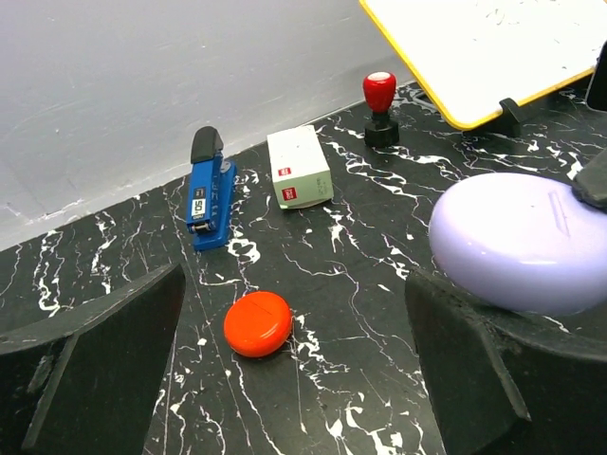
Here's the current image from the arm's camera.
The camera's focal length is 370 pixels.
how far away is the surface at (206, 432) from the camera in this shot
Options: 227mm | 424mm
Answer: 227mm
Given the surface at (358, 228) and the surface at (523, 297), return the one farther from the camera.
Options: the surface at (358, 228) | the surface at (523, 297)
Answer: the surface at (358, 228)
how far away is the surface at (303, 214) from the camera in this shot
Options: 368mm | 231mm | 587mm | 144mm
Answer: 368mm
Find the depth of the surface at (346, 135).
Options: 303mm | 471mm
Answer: 471mm
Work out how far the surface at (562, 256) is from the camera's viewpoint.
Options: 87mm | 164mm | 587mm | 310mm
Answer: 87mm
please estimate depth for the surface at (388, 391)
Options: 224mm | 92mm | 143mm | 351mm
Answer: 224mm
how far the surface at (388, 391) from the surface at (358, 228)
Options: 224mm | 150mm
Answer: 150mm
